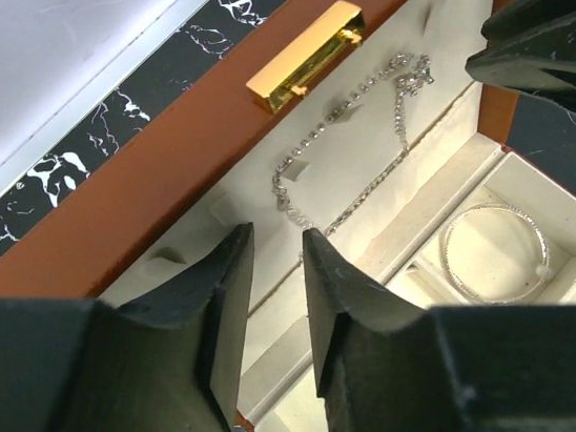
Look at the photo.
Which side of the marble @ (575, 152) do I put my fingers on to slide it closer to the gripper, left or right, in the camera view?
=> right
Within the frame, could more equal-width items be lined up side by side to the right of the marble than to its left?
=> no
